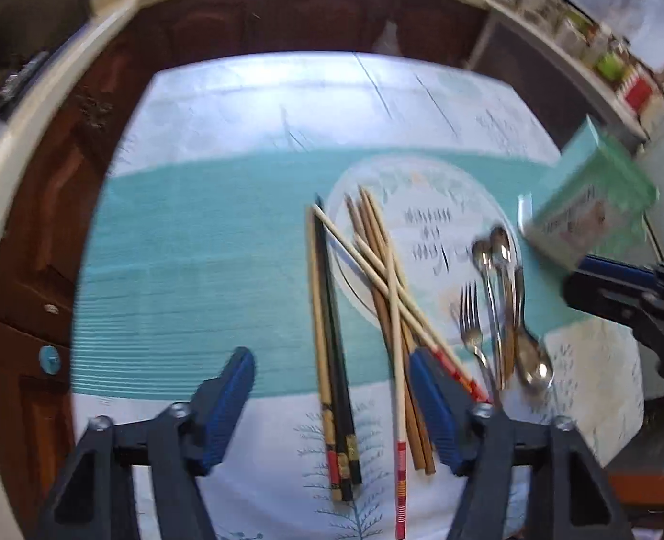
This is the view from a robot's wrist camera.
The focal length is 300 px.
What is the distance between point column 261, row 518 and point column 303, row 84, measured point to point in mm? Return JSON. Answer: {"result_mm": 470}
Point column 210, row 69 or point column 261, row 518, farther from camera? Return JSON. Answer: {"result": "point column 210, row 69"}
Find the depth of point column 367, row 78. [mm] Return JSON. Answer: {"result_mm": 367}
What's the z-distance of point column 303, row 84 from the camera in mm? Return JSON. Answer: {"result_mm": 343}
